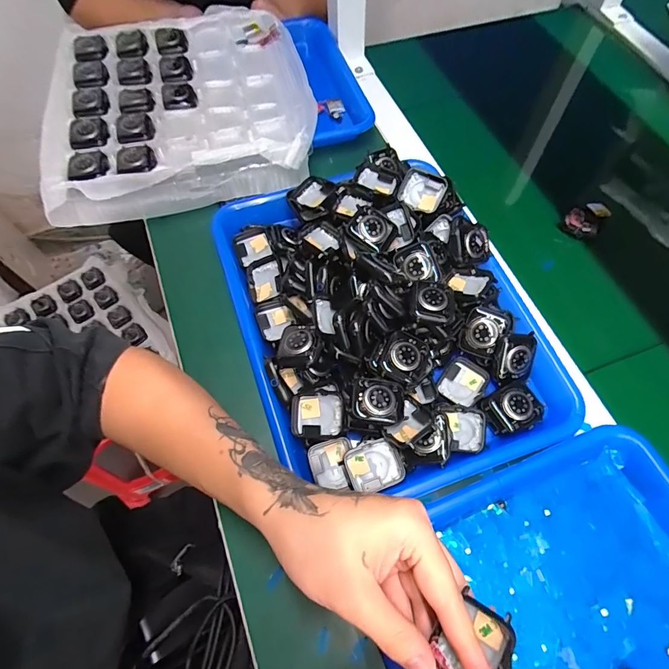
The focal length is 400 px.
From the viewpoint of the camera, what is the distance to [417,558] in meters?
0.19

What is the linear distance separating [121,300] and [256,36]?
1.576 feet

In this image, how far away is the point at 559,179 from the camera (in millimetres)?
808

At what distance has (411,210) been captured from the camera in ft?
1.28

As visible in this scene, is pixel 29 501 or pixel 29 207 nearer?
pixel 29 501

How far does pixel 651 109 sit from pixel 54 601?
96.4 centimetres

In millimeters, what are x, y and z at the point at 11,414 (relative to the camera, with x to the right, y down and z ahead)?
(-211, 54, 266)

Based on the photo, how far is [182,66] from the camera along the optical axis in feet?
1.76

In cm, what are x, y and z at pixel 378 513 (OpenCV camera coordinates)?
(2.5, 9.7, 20.5)

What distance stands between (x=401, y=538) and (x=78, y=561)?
0.833ft

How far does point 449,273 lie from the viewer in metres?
0.37

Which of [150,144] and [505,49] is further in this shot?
[505,49]

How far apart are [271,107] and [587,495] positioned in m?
0.52

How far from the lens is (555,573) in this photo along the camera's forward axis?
0.880 feet

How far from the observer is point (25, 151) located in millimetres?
1146

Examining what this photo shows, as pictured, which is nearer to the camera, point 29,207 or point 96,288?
point 96,288

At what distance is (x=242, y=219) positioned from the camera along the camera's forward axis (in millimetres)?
432

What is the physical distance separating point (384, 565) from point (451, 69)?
78.6cm

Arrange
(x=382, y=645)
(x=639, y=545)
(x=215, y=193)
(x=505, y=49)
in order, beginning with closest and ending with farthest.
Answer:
(x=382, y=645)
(x=639, y=545)
(x=215, y=193)
(x=505, y=49)

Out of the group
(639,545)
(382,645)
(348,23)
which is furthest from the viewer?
(348,23)

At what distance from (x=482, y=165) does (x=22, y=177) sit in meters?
1.20

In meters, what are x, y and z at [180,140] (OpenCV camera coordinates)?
(-0.165, -0.208, 0.460)

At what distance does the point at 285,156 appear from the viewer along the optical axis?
0.43 m
